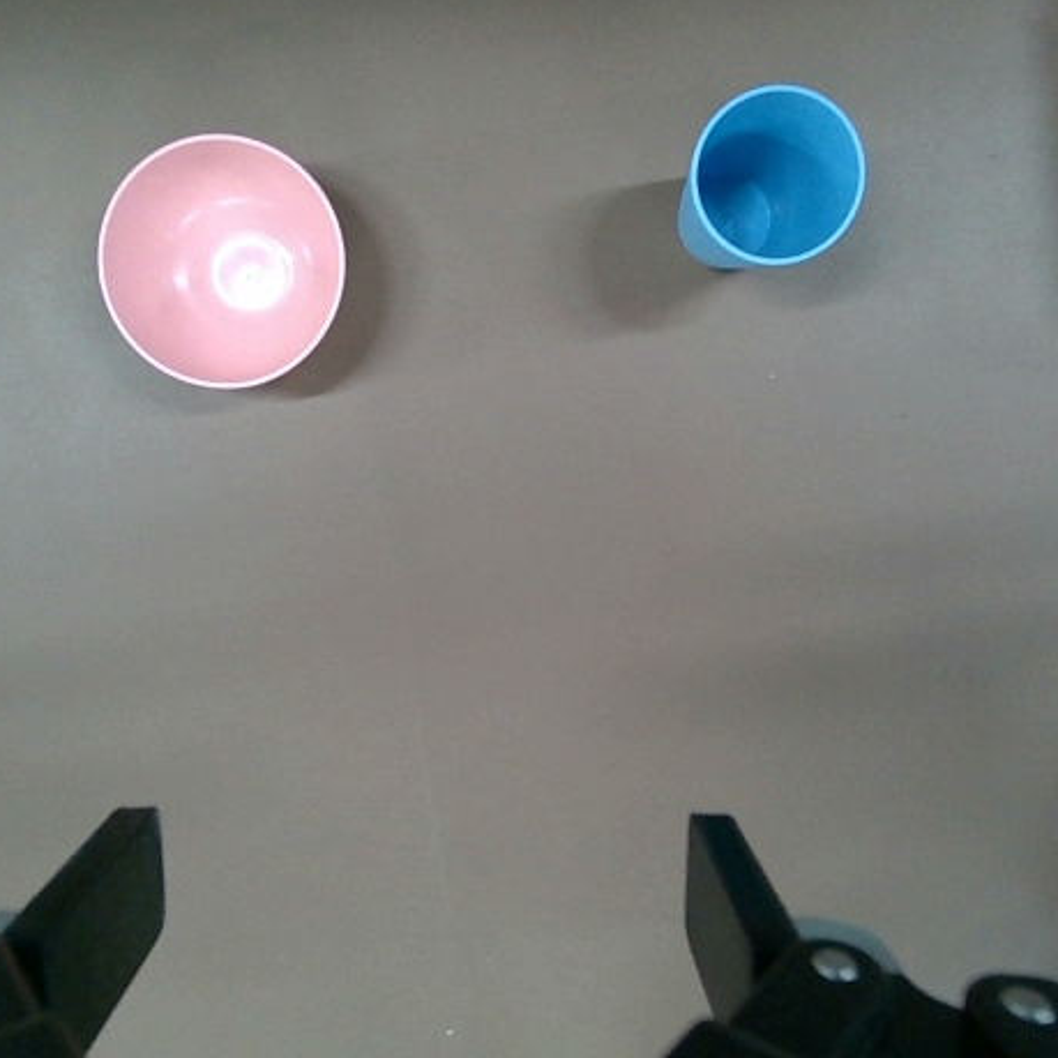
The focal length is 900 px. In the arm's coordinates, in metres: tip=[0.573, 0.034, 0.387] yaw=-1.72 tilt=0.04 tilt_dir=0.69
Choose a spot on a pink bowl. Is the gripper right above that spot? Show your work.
Pink bowl: pixel (222, 238)
Going straight down, the gripper lands at: (489, 550)
Offset right in the image ≈ -0.152 m
Offset up in the image ≈ 0.189 m
Image right, in the arm's axes = (cos(yaw), sin(yaw)) = (cos(-1.72), sin(-1.72)) = (-0.149, -0.989)
Image up, in the arm's axes = (-sin(yaw), cos(yaw)) = (0.989, -0.149)
Move = offset right × image right + offset up × image up = -0.152 × (-0.149, -0.989) + 0.189 × (0.989, -0.149) = (0.210, 0.122) m
Goal = tip + move = (0.573, 0.034) + (0.210, 0.122) = (0.783, 0.156) m
Distance to move = √(0.210² + 0.122²) = 0.243 m
Lined up (within 0.02 m)? 0.243 ≥ 0.02, so no
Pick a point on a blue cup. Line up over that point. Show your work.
Blue cup: pixel (775, 183)
Going straight down, the gripper lands at: (489, 550)
Offset right in the image ≈ 0.166 m
Offset up in the image ≈ 0.209 m
Image right, in the arm's axes = (cos(yaw), sin(yaw)) = (cos(-1.72), sin(-1.72)) = (-0.149, -0.989)
Image up, in the arm's axes = (-sin(yaw), cos(yaw)) = (0.989, -0.149)
Move = offset right × image right + offset up × image up = 0.166 × (-0.149, -0.989) + 0.209 × (0.989, -0.149) = (0.182, -0.195) m
Goal = tip + move = (0.573, 0.034) + (0.182, -0.195) = (0.755, -0.161) m
Distance to move = √(0.182² + (-0.195)²) = 0.267 m
Lined up to begin with (within 0.02 m)? 0.267 ≥ 0.02, so no
